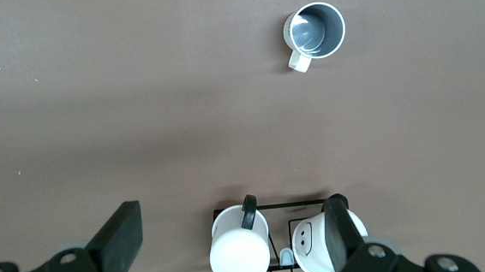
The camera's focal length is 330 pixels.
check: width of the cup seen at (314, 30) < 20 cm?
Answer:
Yes.
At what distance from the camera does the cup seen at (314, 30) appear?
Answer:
Approximately 58.2 cm.
